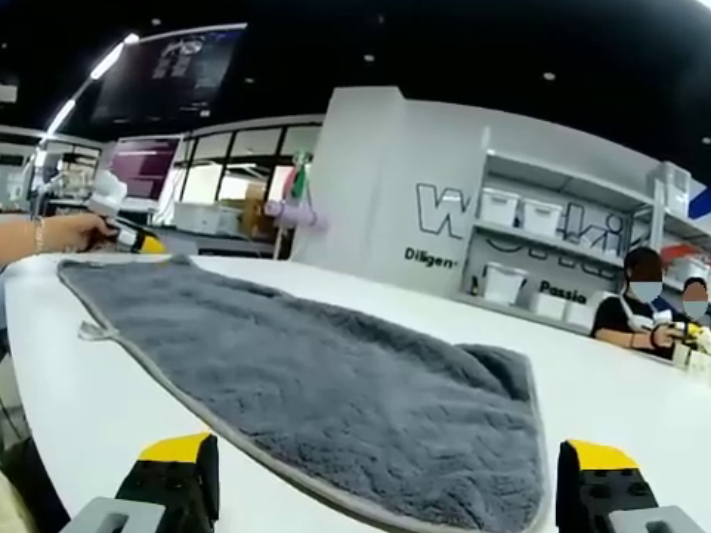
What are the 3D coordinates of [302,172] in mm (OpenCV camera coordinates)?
(-503, -889, 2816)

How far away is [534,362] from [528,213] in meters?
1.91

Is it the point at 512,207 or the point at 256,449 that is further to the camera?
the point at 512,207

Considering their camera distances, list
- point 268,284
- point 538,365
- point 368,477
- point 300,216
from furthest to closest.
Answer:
point 300,216, point 268,284, point 538,365, point 368,477

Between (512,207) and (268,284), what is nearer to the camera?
(268,284)

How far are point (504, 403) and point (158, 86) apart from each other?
1194mm

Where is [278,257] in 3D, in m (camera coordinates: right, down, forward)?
(-0.770, -0.098, 3.081)

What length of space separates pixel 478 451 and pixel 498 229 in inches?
84.39

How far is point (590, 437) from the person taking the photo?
0.18 metres

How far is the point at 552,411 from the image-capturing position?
234 millimetres

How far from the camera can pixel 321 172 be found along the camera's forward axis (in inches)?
122.74

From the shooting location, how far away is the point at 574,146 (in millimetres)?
2340

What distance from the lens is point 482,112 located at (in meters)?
2.70

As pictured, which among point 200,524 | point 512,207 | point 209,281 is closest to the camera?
point 200,524

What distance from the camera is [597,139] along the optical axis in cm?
223.9

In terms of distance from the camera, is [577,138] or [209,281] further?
[577,138]

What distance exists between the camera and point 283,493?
110mm

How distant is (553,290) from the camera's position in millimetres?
2397

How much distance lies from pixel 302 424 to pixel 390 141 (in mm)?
3130

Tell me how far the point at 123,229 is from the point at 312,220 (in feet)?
7.80

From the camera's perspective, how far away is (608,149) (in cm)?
219.4

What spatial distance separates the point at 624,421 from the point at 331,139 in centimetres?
330.2

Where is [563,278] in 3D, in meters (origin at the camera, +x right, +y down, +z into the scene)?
(1.857, 0.061, 2.361)
